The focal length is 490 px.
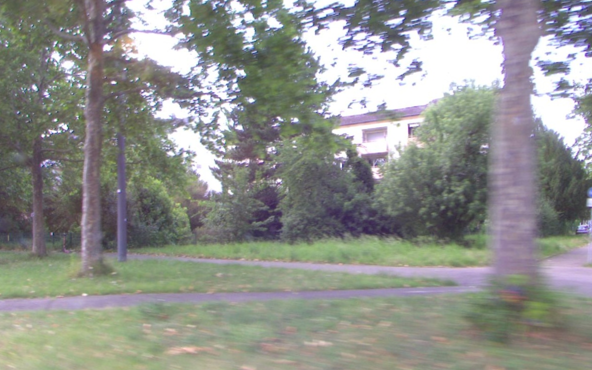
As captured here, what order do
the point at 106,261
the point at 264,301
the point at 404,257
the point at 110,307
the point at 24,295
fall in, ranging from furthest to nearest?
1. the point at 404,257
2. the point at 106,261
3. the point at 24,295
4. the point at 264,301
5. the point at 110,307

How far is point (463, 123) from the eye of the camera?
21588 millimetres

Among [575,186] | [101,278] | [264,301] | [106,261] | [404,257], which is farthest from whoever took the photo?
[575,186]

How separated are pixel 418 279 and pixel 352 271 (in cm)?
246

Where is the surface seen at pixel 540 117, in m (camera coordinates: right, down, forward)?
(2.89, -0.76, 5.73)

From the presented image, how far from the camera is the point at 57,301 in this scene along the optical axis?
10.0 meters

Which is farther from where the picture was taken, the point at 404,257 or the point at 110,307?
the point at 404,257

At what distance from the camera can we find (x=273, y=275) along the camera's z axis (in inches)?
558

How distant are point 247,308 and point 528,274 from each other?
13.4 ft

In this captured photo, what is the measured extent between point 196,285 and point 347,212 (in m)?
17.7

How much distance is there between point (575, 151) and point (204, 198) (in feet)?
116

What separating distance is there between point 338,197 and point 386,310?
1980 centimetres

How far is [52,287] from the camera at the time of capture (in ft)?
37.2

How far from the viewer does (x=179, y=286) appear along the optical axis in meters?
11.2

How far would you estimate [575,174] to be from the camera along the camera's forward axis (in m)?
46.0

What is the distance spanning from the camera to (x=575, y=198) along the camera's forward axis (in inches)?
1725

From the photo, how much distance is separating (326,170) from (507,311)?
22949 millimetres

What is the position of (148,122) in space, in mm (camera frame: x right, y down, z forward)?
(-5864, -2385, 20347)

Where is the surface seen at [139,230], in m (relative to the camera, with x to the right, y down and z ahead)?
(-9.96, 2.84, 31.93)

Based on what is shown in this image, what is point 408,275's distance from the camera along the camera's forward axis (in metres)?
15.0

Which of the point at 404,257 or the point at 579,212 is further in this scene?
the point at 579,212

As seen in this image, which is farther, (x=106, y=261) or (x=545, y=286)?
(x=106, y=261)

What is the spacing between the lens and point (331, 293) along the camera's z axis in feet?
34.9
